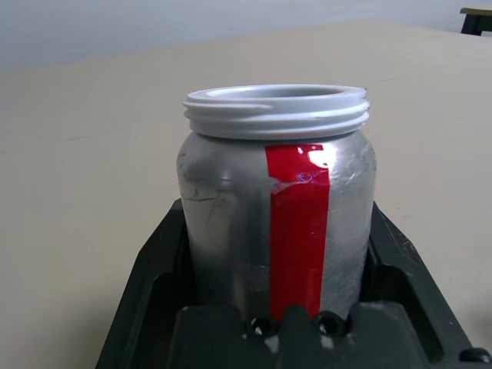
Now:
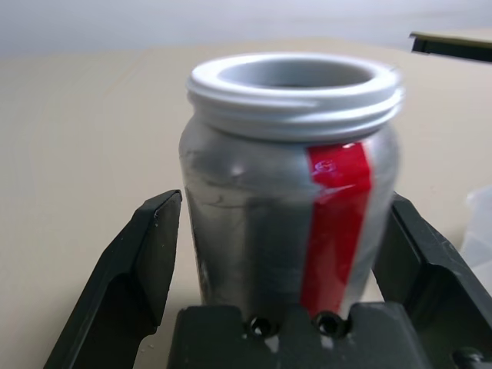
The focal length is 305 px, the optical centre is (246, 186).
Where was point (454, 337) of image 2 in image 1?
on the gripper
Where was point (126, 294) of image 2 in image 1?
on the gripper
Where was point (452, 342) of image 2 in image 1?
on the gripper
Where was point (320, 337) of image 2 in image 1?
on the gripper
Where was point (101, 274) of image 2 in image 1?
on the gripper
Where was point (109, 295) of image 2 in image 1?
on the gripper
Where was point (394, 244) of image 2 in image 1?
on the gripper
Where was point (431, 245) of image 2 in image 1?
on the gripper
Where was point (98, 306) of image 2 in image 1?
on the gripper
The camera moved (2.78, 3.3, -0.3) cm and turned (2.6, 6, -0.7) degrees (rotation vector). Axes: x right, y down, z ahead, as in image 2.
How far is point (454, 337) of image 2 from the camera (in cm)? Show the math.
Match in image 1: it moves with the camera, so can't triangulate
Estimated depth: about 6.9 cm
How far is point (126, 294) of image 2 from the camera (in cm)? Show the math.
Match in image 1: it moves with the camera, so can't triangulate
Estimated depth: about 8.1 cm
